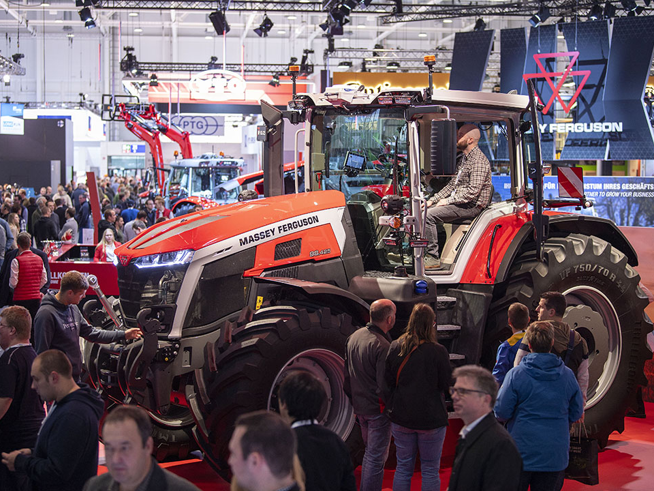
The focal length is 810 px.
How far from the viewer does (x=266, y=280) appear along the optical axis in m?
5.65

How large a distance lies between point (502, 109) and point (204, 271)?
2906mm

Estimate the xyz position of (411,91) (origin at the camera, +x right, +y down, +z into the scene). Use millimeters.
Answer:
(641, -1162, 6117)

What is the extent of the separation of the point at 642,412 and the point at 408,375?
3439mm

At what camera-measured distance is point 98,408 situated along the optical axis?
379cm

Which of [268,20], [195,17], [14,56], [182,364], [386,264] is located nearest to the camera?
[182,364]

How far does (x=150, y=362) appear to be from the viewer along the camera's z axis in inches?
208

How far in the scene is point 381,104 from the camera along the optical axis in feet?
20.7

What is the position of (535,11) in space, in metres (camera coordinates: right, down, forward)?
(5.51, -6.18, 21.38)

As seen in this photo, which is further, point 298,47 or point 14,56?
point 298,47

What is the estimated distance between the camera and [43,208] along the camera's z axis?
1527 cm

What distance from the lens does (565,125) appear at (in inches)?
570

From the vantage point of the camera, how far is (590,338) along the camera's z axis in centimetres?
675

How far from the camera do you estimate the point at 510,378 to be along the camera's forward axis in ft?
14.6

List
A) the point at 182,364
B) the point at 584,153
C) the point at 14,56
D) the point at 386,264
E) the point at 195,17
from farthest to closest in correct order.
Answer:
the point at 195,17 → the point at 14,56 → the point at 584,153 → the point at 386,264 → the point at 182,364

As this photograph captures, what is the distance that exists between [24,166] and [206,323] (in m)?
27.1

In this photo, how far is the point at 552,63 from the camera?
48.4 feet

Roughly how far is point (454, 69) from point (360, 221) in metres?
11.0

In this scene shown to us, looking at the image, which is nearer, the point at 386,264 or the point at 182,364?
the point at 182,364

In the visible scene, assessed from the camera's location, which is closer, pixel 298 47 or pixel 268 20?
pixel 268 20

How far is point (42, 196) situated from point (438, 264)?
1628 cm

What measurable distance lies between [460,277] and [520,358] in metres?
1.47

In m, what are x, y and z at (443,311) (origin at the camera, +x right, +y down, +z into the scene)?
(0.92, 0.52, 6.36)
